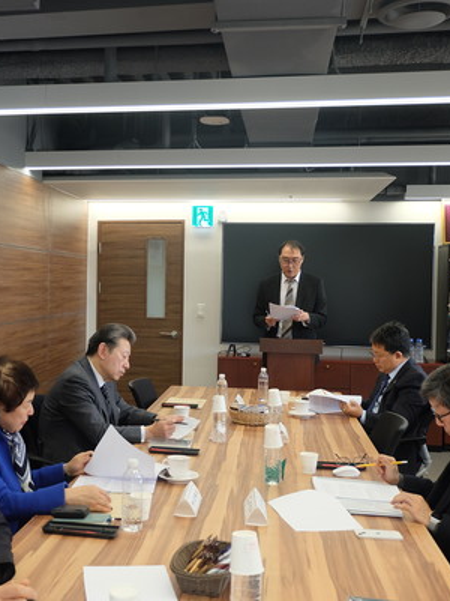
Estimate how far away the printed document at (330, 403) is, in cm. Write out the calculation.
Edge pixels: (307, 400), (361, 400)
True size ≈ 29.1 cm
Apparent size = 361 - 307 = 54 px
Focal length ≈ 670 px
Depth = focal length × true size / apparent size = 670 × 29.1 / 54 = 361.1 cm
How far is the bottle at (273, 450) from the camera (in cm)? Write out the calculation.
Edge pixels: (273, 423), (275, 485)
True size ≈ 23.1 cm
Apparent size = √((275 - 273)² + (485 - 423)²) = 62 px
Depth = focal length × true size / apparent size = 670 × 23.1 / 62 = 249.6 cm
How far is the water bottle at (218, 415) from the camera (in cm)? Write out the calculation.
Edge pixels: (219, 394), (218, 443)
True size ≈ 23.1 cm
Apparent size = √((219 - 218)² + (443 - 394)²) = 49 px
Depth = focal length × true size / apparent size = 670 × 23.1 / 49 = 315.9 cm
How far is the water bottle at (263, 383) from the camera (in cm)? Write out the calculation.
Edge pixels: (264, 366), (262, 405)
True size ≈ 24.3 cm
Apparent size = √((264 - 262)² + (405 - 366)²) = 39 px
Depth = focal length × true size / apparent size = 670 × 24.3 / 39 = 417.5 cm
